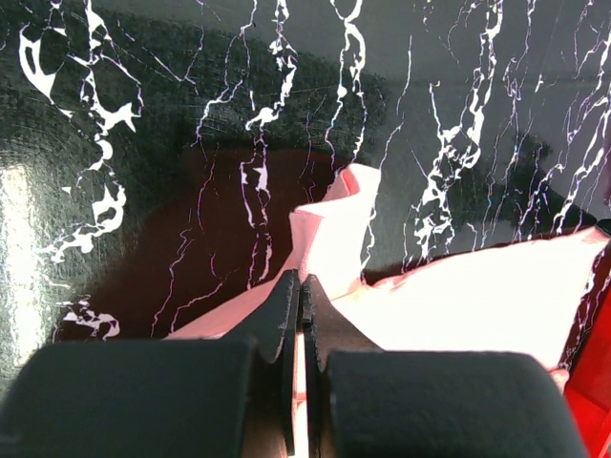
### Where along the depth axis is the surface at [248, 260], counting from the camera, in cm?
25.5 cm.

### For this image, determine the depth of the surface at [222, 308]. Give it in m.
0.255 m.

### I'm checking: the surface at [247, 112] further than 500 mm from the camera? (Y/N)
N.

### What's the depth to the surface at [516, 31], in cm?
30.5 cm.

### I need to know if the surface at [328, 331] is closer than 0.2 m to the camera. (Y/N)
Y.

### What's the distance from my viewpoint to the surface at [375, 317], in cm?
30.9 cm.

